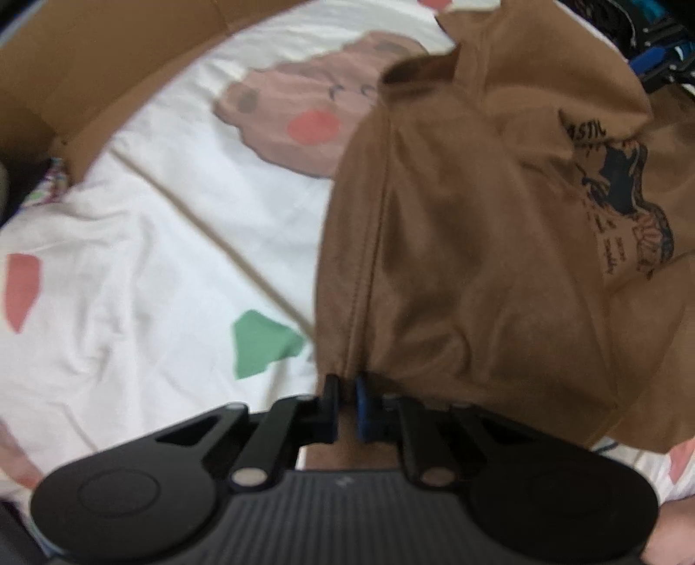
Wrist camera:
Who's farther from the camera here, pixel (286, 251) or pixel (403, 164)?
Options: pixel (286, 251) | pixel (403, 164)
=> pixel (286, 251)
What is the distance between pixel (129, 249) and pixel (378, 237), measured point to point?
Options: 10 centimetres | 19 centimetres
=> 19 centimetres
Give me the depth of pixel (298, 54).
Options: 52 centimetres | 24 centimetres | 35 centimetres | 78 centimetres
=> 24 centimetres
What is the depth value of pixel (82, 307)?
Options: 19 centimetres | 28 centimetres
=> 19 centimetres
